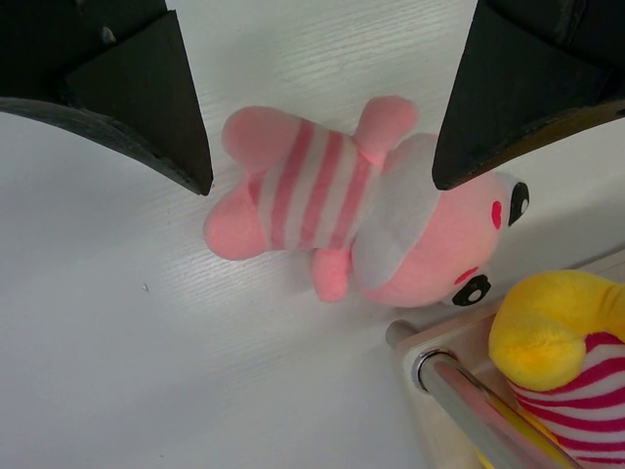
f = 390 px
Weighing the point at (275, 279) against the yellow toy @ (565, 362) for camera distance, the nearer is the yellow toy @ (565, 362).
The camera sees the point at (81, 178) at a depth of 26.7 cm.
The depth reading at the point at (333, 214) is 21.9 cm.
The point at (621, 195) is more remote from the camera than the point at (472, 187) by 10.2 cm.
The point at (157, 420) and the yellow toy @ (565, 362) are 27.0 cm apart.
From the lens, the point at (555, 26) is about 7.6 cm away.
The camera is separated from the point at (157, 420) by 28.7 cm.
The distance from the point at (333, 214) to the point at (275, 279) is 9.2 cm.
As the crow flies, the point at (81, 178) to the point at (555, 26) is 28.3 cm.
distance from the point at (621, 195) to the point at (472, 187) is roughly 19.5 cm
